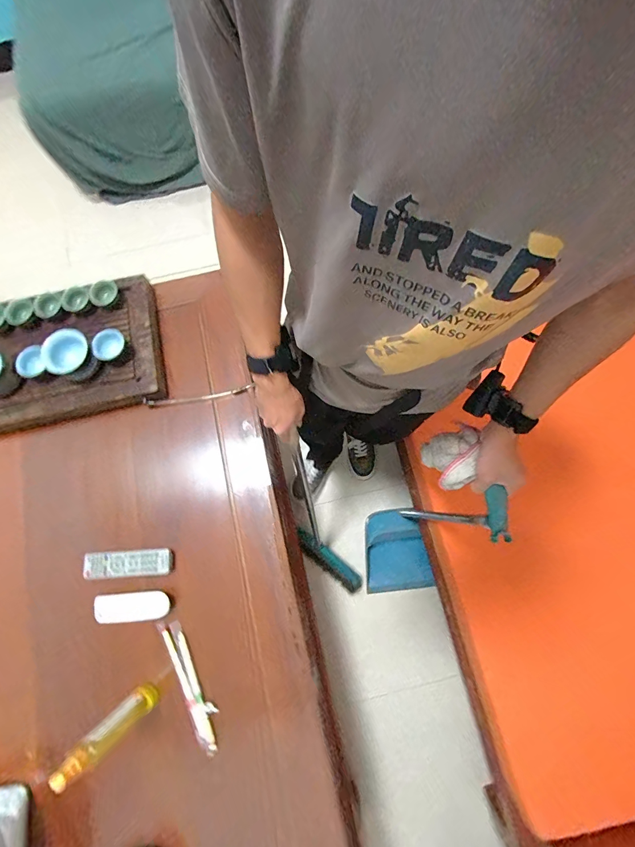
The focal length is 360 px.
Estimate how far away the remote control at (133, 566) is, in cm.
70.7
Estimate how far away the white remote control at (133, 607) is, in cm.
68.8
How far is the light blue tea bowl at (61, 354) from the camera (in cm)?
76.8
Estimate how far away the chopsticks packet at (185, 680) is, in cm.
65.9
